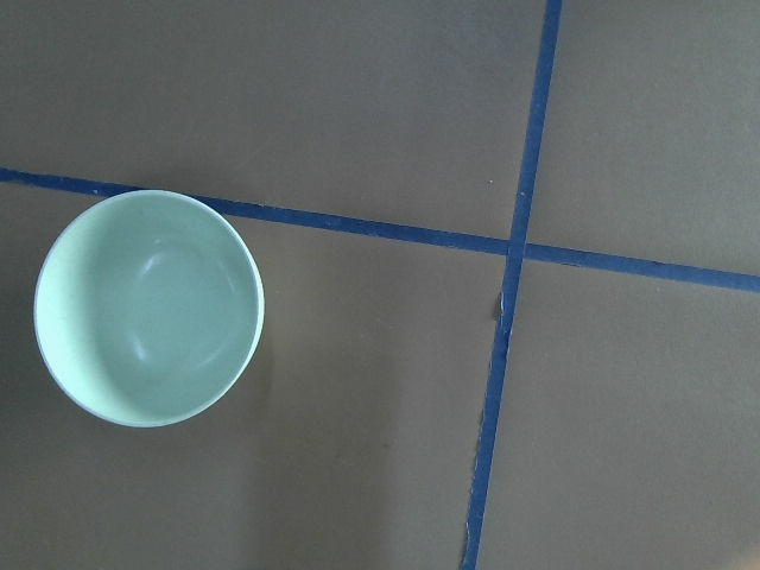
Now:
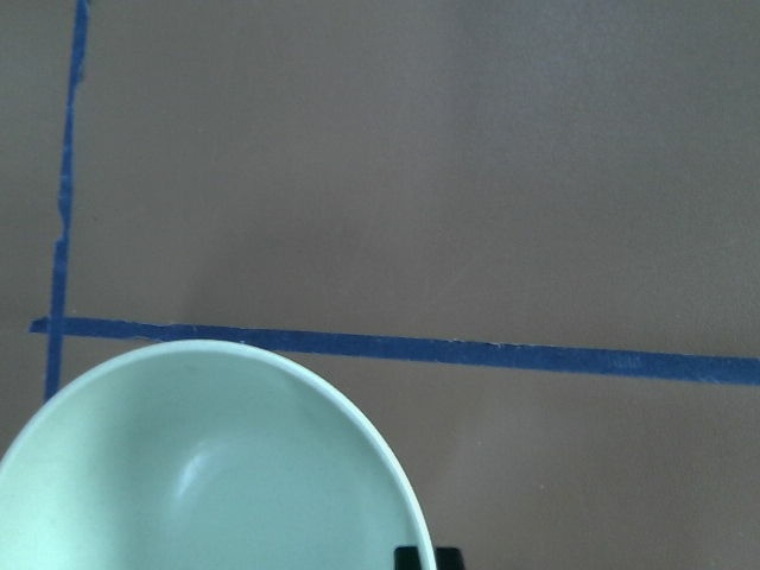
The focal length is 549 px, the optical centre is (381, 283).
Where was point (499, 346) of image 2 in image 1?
[263, 206]
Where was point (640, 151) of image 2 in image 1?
[357, 100]
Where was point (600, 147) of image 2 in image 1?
[335, 94]
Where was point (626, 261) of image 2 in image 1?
[340, 163]
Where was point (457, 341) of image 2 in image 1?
[239, 202]
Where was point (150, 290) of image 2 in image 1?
[30, 148]
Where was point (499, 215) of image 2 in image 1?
[273, 127]
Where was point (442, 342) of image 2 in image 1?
[229, 201]
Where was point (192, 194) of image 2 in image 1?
[70, 84]
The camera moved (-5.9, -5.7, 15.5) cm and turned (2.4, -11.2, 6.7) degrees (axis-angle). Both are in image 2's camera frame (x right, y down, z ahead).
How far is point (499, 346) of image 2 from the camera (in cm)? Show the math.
In image 1: (263, 206)
Lens distortion: small
Without the rotation = (263, 206) rotated by (-2.4, 11.2, -6.7) degrees = (366, 239)
Parallax in x = 366 - 499 = -133 px
Pixels from centre = 366 - 381 = -15 px
Depth = (focal length * move right - pixels from centre * move ahead) / parallax = (549 * (-5.9) - (-15) * 15.5) / (-133) = (-3239.1 - (-232.5)) / (-133) = -3006.6 / (-133) = 22.6 cm
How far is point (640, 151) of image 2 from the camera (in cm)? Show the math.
In image 1: (357, 100)
Lens distortion: small
Without the rotation = (357, 100) rotated by (-2.4, 11.2, -6.7) degrees = (444, 122)
Parallax in x = 444 - 640 = -196 px
Pixels from centre = 444 - 381 = 63 px
Depth = (focal length * move right - pixels from centre * move ahead) / parallax = (549 * (-5.9) - 63 * 15.5) / (-196) = (-3239.1 - 976.5) / (-196) = -4215.6 / (-196) = 21.5 cm
